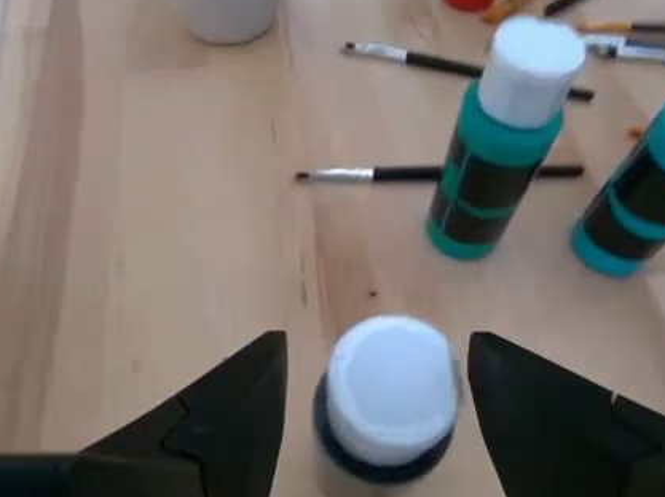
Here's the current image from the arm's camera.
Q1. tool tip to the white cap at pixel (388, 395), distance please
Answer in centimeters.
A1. 0.8

